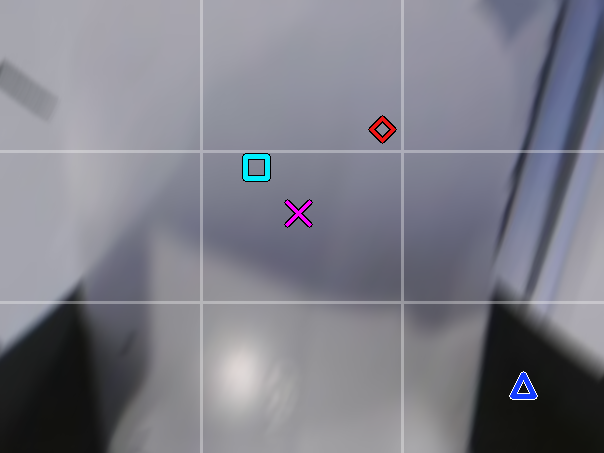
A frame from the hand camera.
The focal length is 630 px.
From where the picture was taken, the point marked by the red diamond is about 93 millimetres away.
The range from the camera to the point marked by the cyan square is 95 millimetres.
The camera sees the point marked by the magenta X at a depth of 98 millimetres.
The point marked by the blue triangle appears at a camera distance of 85 millimetres.
